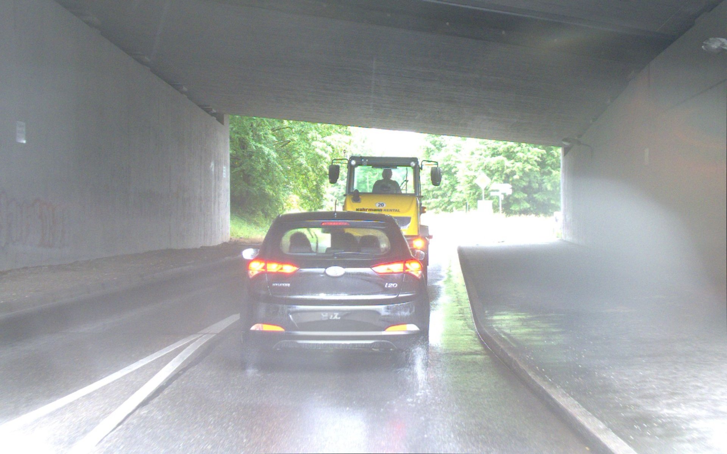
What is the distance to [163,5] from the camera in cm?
3101

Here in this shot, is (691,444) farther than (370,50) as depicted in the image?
No

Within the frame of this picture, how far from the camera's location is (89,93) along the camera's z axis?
99.6 feet

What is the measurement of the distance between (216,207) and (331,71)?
28.7 feet

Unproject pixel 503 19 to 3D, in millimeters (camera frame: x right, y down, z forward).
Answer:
(3643, -5169, 33330)

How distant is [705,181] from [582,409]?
2005 cm

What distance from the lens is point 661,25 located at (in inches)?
1222

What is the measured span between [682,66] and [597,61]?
19.9ft

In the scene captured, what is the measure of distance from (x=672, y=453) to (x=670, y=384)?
284cm

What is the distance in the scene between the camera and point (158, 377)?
11488 millimetres

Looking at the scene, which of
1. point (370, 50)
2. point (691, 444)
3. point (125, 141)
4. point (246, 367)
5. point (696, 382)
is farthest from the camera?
point (370, 50)

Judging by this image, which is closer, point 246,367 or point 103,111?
point 246,367

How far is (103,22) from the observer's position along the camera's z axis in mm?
32466

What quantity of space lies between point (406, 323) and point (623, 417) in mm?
2758

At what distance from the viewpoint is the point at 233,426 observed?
29.5 ft

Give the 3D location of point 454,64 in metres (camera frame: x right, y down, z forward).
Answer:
(2.77, -4.64, 38.26)

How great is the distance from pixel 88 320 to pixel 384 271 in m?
7.61

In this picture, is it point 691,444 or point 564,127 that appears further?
point 564,127

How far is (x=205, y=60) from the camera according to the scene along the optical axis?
3870cm

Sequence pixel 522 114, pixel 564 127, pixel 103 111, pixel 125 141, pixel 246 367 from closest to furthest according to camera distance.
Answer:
1. pixel 246 367
2. pixel 103 111
3. pixel 125 141
4. pixel 522 114
5. pixel 564 127

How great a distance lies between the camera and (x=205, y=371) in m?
12.0

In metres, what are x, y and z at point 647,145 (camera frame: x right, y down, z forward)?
(8.13, -2.17, 36.85)

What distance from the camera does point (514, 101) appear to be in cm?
4545
